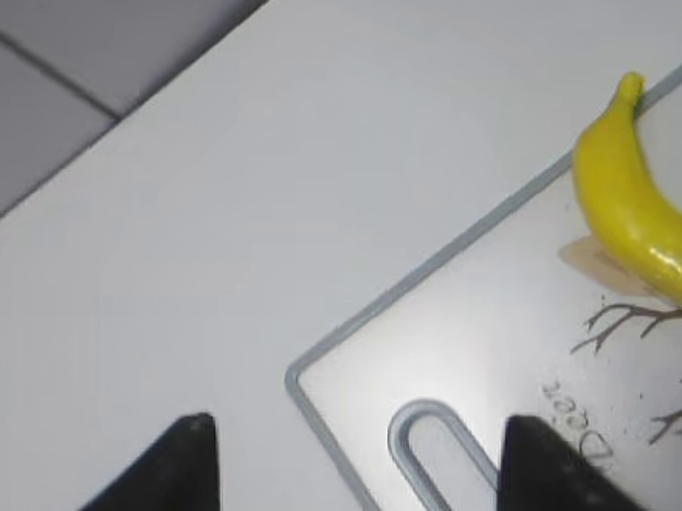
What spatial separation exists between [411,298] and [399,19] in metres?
0.171

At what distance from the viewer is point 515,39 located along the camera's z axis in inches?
16.93

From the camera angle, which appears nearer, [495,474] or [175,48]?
[495,474]

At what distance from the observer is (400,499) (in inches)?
14.95

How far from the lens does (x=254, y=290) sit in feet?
1.444

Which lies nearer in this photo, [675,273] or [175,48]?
[675,273]

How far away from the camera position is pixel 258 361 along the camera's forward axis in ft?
1.406

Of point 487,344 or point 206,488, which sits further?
point 487,344

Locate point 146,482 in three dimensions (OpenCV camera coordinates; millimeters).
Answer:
(-24, 28, 93)

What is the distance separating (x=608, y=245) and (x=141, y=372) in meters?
0.270

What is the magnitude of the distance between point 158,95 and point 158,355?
0.171m

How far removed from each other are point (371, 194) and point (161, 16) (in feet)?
0.561

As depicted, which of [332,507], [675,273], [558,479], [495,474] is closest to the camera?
[558,479]

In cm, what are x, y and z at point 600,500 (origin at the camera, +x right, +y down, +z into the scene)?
(3.1, 2.9, 9.0)

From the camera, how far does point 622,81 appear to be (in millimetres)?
388

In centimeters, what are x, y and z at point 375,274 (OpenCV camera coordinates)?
(1.9, 1.1, 41.9)

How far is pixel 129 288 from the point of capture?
46.7cm

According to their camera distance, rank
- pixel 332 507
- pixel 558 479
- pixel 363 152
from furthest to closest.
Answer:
pixel 363 152 → pixel 332 507 → pixel 558 479

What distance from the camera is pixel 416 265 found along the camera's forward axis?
41.3 centimetres

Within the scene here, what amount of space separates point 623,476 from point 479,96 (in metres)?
0.212

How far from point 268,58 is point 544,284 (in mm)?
223

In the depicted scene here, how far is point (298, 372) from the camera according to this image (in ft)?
1.347

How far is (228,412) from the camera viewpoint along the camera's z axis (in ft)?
1.398
